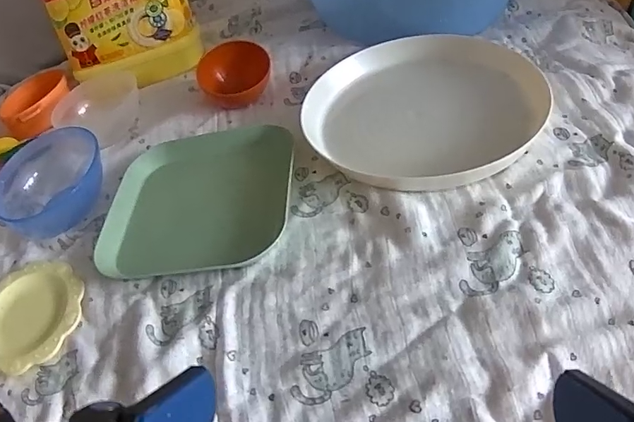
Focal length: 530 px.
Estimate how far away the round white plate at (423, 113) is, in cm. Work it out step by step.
True span ≈ 18.7 cm
Opposite edges: (301, 113), (550, 113)
Apparent span = 550 - 301 = 249 px
Depth = focal length * true span / apparent span = 530 * 18.7 / 249 = 39.8 cm
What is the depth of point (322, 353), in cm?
27.1
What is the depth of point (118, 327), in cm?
29.5
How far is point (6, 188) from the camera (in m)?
0.351
